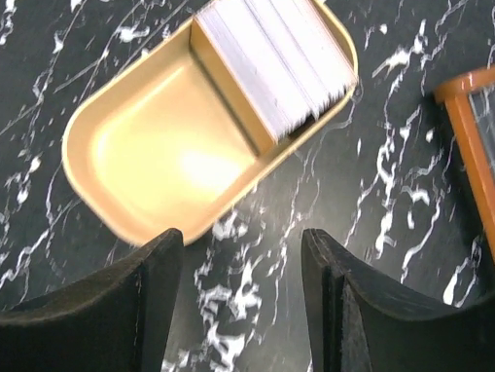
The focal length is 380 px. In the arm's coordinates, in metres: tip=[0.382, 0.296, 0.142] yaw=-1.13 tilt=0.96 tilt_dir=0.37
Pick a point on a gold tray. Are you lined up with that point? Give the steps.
Gold tray: at (159, 154)
Going straight down, the gripper lands at: (228, 229)
Gap right in the picture ≈ -0.049 m
Gap up in the picture ≈ 0.051 m
Picture right, in the arm's axes = (cos(yaw), sin(yaw)) = (cos(-1.13), sin(-1.13)) = (0.427, -0.904)
Picture up, in the arm's axes = (-sin(yaw), cos(yaw)) = (0.904, 0.427)
Move = gap right × picture right + gap up × picture up = -0.049 × (0.427, -0.904) + 0.051 × (0.904, 0.427) = (0.025, 0.066) m
New position = tip + move = (0.382, 0.296) + (0.025, 0.066) = (0.407, 0.362) m
Distance to move = √(0.025² + 0.066²) = 0.071 m
Lined up (within 0.02 m)? 0.071 ≥ 0.02, so no
